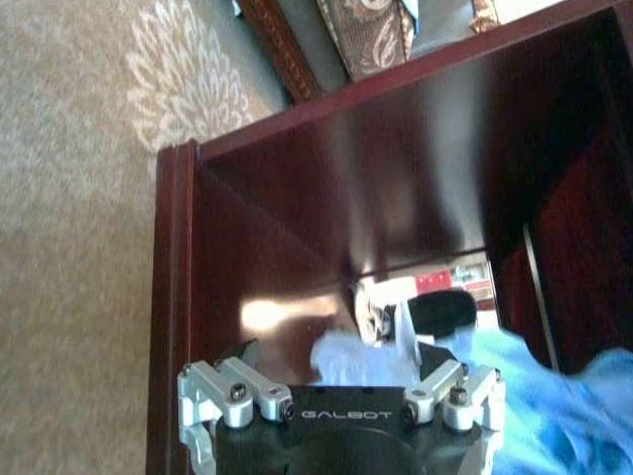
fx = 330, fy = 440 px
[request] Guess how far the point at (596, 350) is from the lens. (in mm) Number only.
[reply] 578
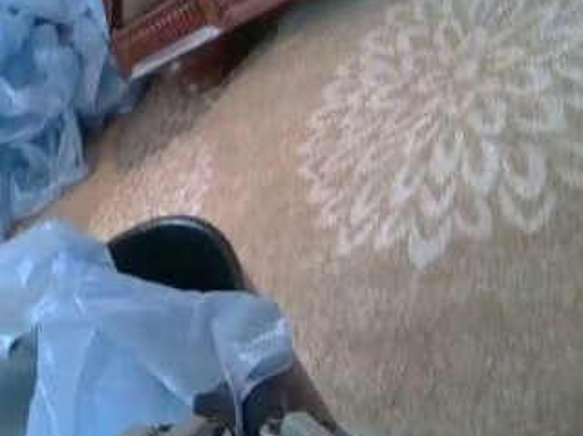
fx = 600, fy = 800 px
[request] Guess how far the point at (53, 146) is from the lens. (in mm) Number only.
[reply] 1268
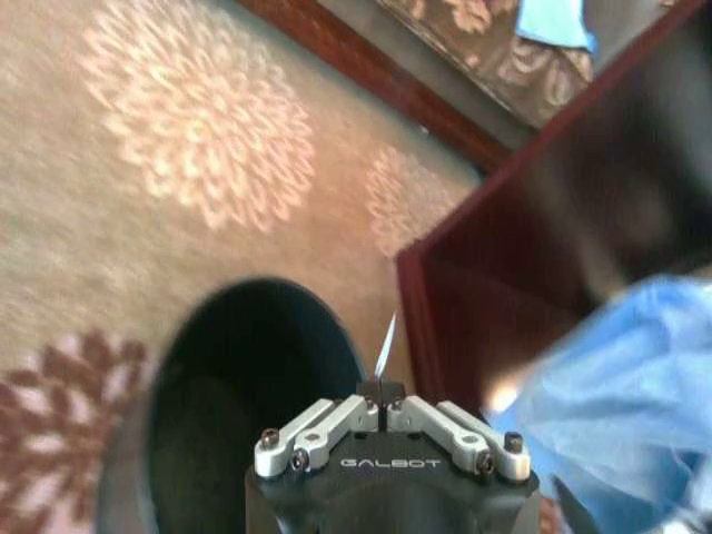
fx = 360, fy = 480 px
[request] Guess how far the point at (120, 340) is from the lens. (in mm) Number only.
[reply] 491
